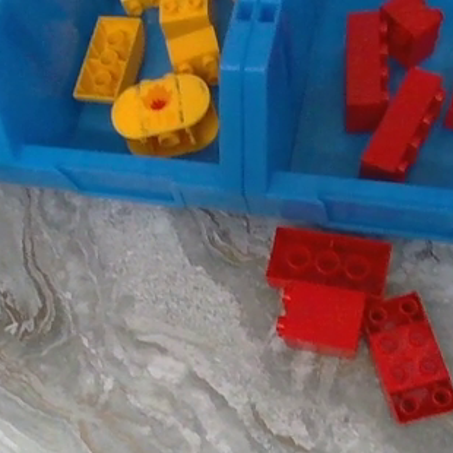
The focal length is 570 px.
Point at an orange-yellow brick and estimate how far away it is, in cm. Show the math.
Pixel: (113, 53)
Edge pixels: (88, 52), (138, 68)
Size in the image = √((138 − 88)² + (68 − 52)²) = 52 px
Actual size ≈ 3.8 cm
Depth = focal length × actual size ÷ size in the image = 570 × 3.8 ÷ 52 = 41.7 cm
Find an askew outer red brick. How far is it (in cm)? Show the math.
Pixel: (412, 357)
Edge pixels: (387, 299), (428, 416)
Size in the image = √((428 − 387)² + (416 − 299)²) = 124 px
Actual size ≈ 6.3 cm
Depth = focal length × actual size ÷ size in the image = 570 × 6.3 ÷ 124 = 29.0 cm
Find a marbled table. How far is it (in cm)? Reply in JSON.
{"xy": [82, 398], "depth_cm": 34.9}
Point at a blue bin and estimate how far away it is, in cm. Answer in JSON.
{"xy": [126, 171], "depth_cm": 32.3}
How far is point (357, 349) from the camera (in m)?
0.32
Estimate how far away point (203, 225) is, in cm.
36.3
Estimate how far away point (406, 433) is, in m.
0.30
